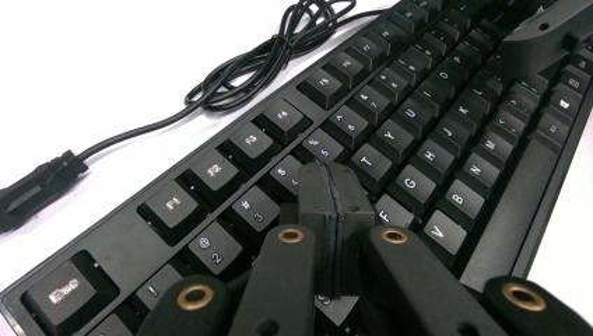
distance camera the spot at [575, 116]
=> ~16.9 centimetres
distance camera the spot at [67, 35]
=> ~16.8 centimetres
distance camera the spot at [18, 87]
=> ~14.6 centimetres
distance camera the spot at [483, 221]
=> ~12.4 centimetres
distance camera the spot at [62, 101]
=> ~14.5 centimetres
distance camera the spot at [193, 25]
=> ~18.6 centimetres
